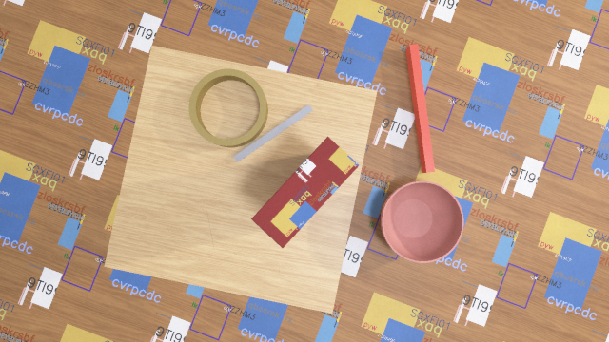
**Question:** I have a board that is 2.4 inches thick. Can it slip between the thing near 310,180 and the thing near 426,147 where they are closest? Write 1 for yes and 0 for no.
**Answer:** 1

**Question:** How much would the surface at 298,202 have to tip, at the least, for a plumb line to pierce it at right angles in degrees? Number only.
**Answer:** 0

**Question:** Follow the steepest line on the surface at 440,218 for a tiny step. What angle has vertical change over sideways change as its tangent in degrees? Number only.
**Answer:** 44

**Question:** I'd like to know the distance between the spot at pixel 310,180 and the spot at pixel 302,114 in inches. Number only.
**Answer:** 7.9

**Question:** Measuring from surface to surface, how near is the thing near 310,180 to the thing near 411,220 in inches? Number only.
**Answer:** 2.4

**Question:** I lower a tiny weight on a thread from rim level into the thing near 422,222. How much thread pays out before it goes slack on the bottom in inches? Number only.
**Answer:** 1.7

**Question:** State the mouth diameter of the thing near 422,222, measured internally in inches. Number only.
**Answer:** 3.5

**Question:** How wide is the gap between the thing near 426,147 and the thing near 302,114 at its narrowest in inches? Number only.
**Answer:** 4.9

